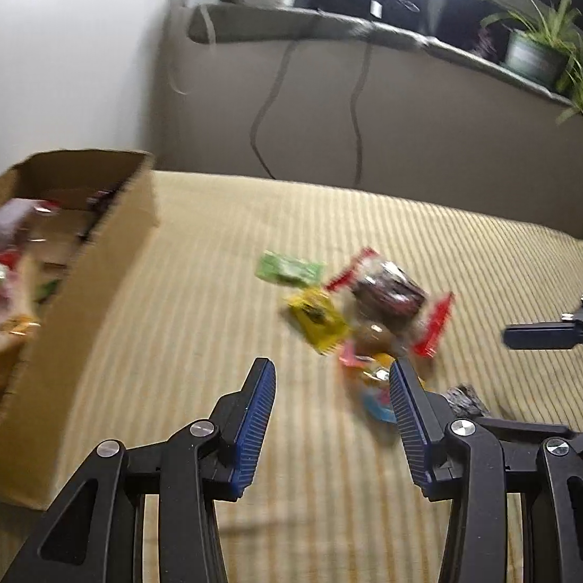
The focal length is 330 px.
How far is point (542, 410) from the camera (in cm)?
19.3
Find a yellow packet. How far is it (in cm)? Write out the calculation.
Position in the image: (322, 323)
Opposite edges: (302, 291), (335, 345)
Apparent size = √((335 - 302)² + (345 - 291)²) = 63 px
Physical size ≈ 4.3 cm
Distance from the camera = focal length · physical size / apparent size = 330 · 4.3 / 63 = 22.5 cm
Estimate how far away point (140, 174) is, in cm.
19.3
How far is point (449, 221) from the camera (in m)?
0.344
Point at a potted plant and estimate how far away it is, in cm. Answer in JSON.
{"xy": [543, 50], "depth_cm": 46.2}
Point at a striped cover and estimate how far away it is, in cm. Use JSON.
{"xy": [334, 532], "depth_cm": 12.3}
